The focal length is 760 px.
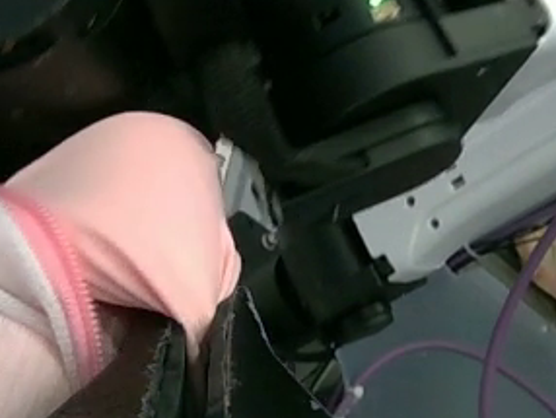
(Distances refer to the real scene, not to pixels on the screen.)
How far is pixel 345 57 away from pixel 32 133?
78 millimetres

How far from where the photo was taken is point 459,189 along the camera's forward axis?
0.411m

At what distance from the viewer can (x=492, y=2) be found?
19.8cm

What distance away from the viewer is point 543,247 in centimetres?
43.0

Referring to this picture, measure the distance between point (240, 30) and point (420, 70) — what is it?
49 millimetres

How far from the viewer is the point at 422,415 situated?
674mm

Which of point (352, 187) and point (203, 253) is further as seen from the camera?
point (352, 187)

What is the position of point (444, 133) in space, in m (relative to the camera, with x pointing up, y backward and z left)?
(0.019, -0.190, -0.042)

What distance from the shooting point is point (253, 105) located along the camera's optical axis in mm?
163

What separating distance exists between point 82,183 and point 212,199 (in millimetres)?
24

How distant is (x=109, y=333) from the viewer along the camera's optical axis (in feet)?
0.378

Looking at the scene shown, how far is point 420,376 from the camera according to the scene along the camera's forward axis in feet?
2.301

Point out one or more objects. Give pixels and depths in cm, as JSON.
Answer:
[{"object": "smooth pink fabric", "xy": [146, 205], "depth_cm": 12.4}]

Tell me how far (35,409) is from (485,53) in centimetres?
13.4

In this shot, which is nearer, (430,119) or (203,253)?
(203,253)

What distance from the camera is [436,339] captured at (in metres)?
0.742

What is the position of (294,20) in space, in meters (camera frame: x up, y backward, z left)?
(0.047, -0.188, -0.004)

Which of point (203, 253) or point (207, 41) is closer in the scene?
point (203, 253)
